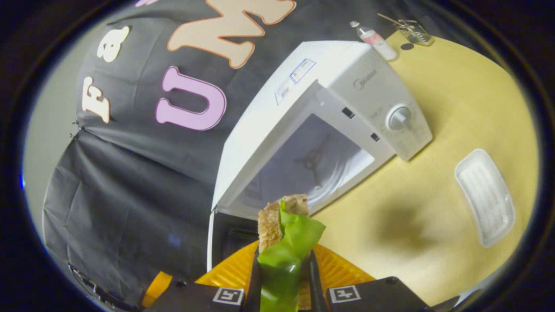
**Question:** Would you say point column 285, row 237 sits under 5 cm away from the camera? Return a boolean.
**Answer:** false

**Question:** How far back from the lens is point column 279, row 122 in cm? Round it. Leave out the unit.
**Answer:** 22

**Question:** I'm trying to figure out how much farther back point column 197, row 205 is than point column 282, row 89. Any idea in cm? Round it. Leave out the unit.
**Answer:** 52

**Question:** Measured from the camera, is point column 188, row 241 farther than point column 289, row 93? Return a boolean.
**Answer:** true

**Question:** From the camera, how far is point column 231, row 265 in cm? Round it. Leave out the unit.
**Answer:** 9

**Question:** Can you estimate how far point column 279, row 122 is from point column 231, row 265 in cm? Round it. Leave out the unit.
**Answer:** 19

